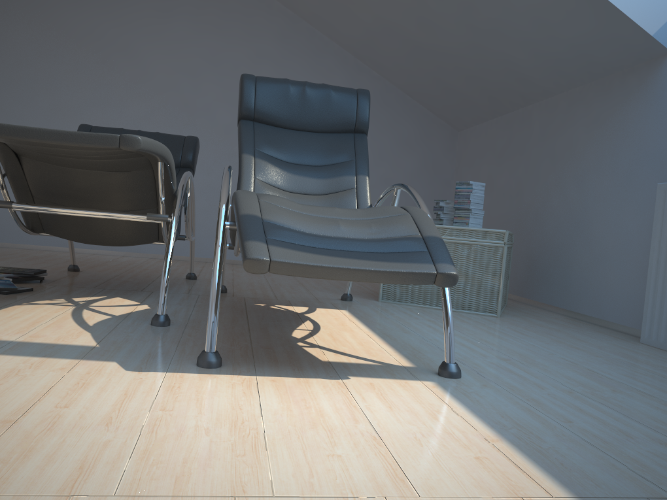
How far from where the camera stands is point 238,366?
1758 millimetres

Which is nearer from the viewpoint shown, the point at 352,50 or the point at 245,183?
the point at 245,183

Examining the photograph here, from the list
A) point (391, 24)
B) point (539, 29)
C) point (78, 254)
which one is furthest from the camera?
point (78, 254)

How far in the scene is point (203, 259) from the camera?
5.50 meters

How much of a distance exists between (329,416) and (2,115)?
5011 mm

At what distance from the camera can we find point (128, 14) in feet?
17.3

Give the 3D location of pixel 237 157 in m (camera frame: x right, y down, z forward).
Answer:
(-0.91, -0.87, 5.50)

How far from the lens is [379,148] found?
573 centimetres

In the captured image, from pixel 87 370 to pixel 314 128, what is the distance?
78.5 inches

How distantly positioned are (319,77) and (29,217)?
3.49m

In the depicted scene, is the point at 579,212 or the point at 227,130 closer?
the point at 579,212

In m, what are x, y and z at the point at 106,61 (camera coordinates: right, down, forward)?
(-2.06, -1.71, 5.25)

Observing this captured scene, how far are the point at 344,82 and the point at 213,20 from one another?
134cm

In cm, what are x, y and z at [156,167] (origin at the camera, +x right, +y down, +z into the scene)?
(-75, -35, 245)

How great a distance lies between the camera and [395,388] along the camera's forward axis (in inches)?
65.5

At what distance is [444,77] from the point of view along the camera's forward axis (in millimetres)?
4875

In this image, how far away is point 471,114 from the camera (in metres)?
5.25

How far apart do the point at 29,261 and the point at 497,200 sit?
369 cm

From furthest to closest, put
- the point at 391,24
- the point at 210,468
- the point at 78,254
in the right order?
the point at 78,254 > the point at 391,24 > the point at 210,468

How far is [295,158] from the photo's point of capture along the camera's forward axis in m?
3.06

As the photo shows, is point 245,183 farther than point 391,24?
No

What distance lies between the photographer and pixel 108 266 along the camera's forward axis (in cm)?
431

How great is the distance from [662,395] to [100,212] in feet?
7.25
